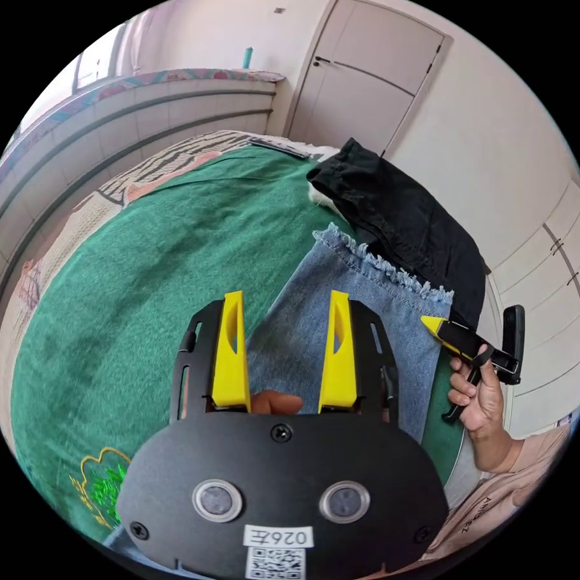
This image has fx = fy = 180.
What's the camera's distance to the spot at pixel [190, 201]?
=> The depth of the spot at pixel [190, 201] is 29.6 cm.
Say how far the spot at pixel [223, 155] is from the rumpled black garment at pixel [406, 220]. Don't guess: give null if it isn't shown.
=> The Euclidean distance from the spot at pixel [223, 155] to the rumpled black garment at pixel [406, 220] measures 53.7 cm.
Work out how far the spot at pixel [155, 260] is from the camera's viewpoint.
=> The distance between the camera and the spot at pixel [155, 260] comes out to 22.9 cm.
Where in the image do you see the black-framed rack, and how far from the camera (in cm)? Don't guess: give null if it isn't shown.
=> null
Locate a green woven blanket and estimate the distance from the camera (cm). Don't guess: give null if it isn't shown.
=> [145, 278], 21.4 cm
